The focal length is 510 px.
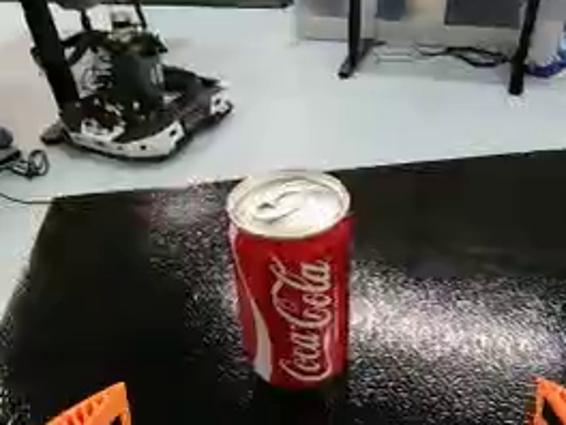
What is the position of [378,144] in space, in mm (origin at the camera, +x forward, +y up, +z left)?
(2195, 279, -410)

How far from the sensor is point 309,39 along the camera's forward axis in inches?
130.52

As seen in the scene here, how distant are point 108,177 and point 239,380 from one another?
1939mm

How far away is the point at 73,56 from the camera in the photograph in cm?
292.3

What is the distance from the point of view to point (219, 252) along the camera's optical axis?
36.6 centimetres

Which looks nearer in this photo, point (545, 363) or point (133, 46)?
point (545, 363)

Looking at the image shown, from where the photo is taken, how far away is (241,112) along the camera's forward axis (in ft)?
8.238

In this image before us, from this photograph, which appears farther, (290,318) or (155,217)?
(155,217)

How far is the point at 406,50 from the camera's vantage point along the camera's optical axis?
3.090 meters

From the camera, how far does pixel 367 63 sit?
2947 millimetres

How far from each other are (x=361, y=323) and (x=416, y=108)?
2.313 meters

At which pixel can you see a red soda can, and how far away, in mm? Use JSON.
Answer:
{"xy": [301, 310], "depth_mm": 233}

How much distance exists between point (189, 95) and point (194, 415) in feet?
7.242

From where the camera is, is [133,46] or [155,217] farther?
[133,46]

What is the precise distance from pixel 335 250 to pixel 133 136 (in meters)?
2.006

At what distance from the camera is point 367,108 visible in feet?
8.171

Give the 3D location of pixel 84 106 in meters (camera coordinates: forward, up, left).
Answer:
(2.297, 0.431, 0.821)

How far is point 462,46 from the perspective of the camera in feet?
9.747
